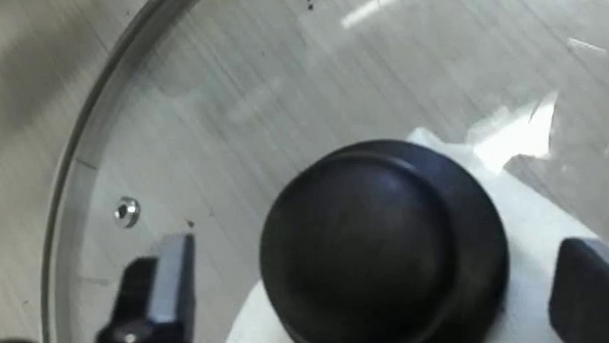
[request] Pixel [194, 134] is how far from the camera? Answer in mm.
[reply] 252
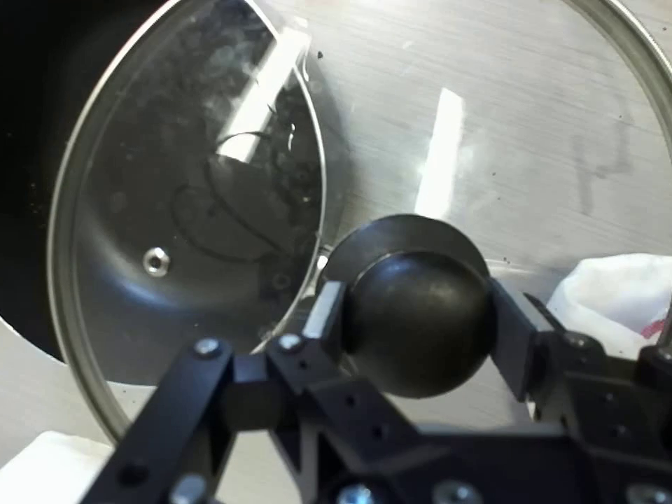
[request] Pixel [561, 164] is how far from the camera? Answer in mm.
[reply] 334
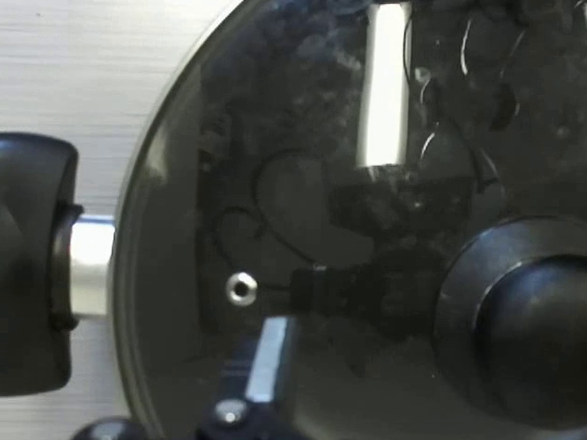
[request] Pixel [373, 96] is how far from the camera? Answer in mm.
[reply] 193
